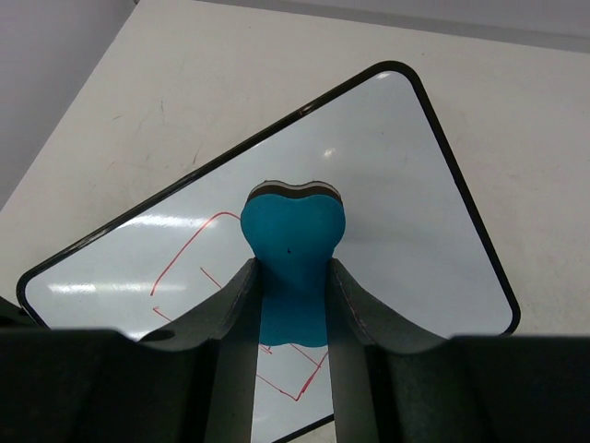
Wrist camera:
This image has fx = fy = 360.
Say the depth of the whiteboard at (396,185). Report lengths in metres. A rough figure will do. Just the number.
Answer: 0.23
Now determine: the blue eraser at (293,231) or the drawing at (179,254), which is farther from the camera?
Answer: drawing
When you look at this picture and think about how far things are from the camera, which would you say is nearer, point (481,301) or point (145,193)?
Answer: point (481,301)
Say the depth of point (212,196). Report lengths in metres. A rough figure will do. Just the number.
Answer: 0.23
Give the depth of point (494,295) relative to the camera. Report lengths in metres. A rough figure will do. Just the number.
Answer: 0.26
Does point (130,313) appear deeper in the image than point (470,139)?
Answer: No
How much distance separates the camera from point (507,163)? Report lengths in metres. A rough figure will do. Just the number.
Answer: 0.33
